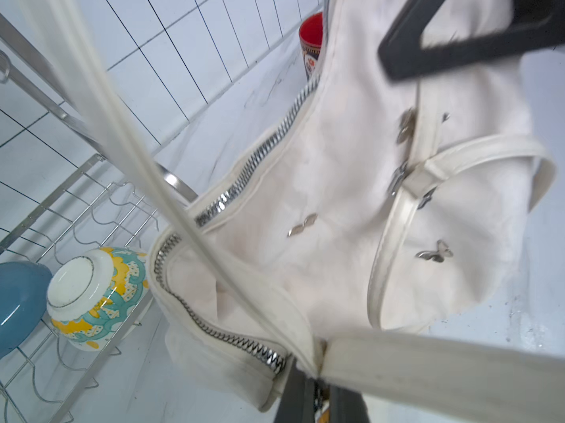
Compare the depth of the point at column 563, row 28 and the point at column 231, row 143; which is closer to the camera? point at column 563, row 28
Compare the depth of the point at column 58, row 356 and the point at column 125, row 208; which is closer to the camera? point at column 58, row 356
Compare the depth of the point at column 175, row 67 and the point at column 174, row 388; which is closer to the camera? point at column 174, row 388
